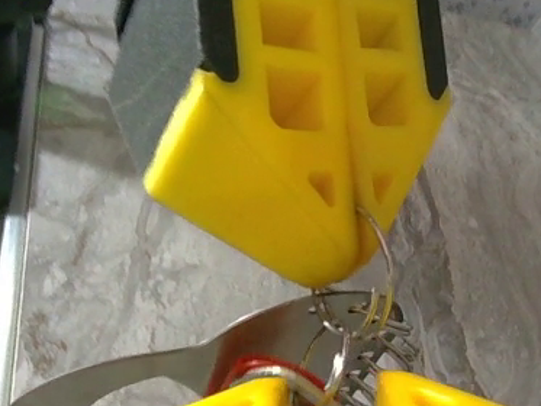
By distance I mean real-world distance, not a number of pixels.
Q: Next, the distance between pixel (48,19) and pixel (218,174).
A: The distance from pixel (48,19) to pixel (218,174) is 469 mm.
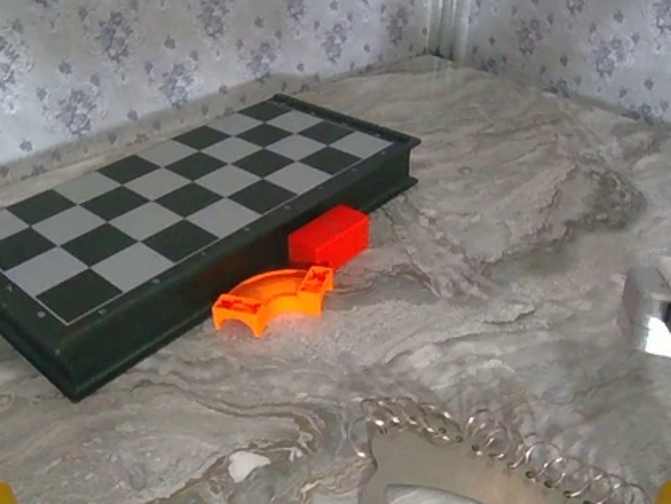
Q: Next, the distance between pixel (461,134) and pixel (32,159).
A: The distance from pixel (461,134) to pixel (32,159) is 443 mm.
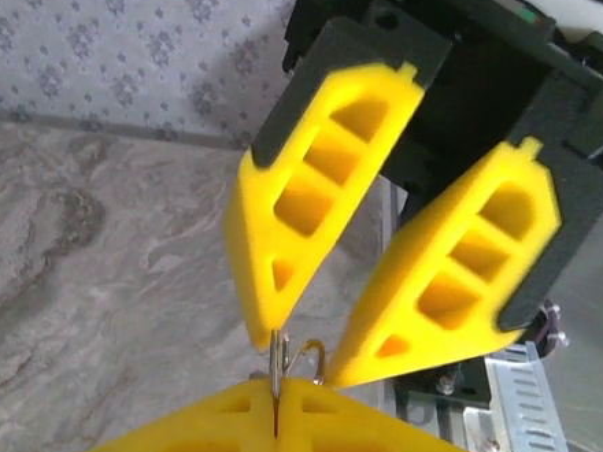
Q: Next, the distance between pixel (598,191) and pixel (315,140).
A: The distance from pixel (598,191) to pixel (315,140) is 61 mm.
